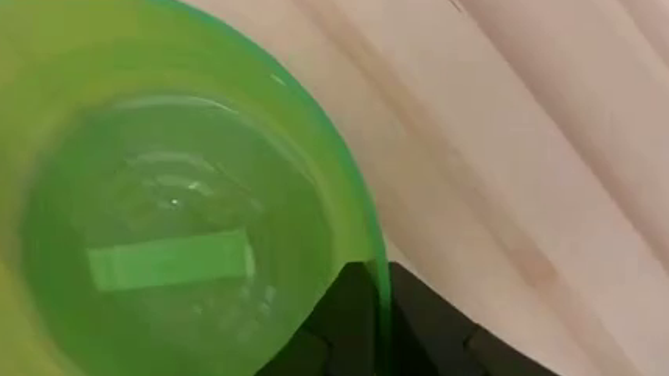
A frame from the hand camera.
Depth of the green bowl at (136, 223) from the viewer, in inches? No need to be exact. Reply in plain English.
From where the picture was taken, the green bowl at (136, 223) is about 6 in away.
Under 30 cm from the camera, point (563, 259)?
Yep
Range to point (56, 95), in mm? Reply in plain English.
In this image, the depth of point (56, 95) is roughly 129 mm.
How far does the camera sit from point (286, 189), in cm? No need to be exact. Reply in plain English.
The distance from the camera to point (286, 189) is 14 cm.
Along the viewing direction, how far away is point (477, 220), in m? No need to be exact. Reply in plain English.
From where the picture was taken, point (477, 220) is about 0.15 m away.
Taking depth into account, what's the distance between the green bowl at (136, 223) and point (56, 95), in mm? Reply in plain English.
Between the green bowl at (136, 223) and point (56, 95), the distance is 39 mm.
